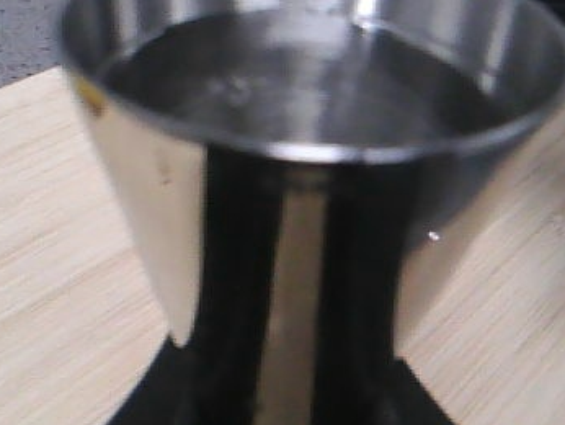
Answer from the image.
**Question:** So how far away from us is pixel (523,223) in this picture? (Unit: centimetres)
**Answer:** Around 25.9 centimetres.

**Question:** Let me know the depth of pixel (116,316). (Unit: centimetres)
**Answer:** Close to 21.8 centimetres.

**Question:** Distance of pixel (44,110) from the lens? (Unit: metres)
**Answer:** Roughly 0.288 metres.

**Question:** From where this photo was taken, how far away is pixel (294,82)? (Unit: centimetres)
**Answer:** It's roughly 9.3 centimetres from the lens.

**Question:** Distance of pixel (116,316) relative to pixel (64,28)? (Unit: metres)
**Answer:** My estimate is 0.147 metres.

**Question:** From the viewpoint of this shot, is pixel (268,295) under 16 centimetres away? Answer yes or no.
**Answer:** yes

